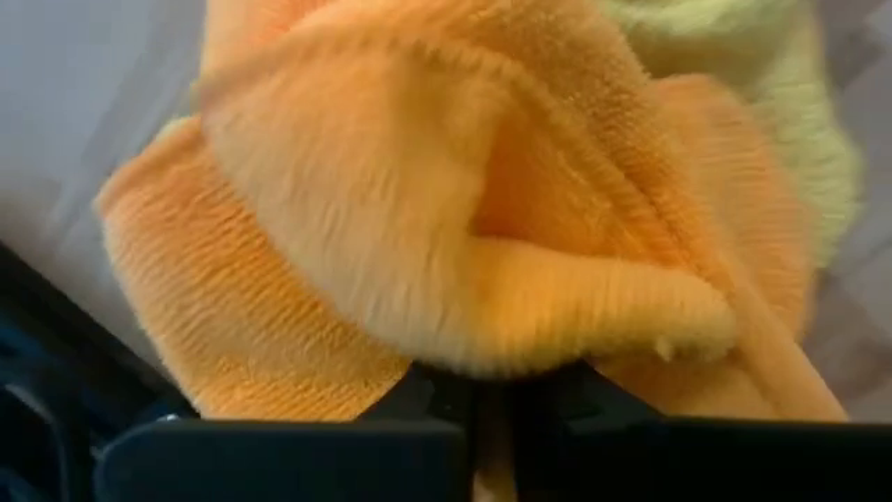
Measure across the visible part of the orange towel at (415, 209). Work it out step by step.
Real span ≈ 15.6 cm
Edges: (99, 209), (800, 209)
Apparent span = 800 - 99 = 701 px
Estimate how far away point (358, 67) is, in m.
0.08
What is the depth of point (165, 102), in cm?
13.7
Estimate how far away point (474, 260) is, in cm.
8.0
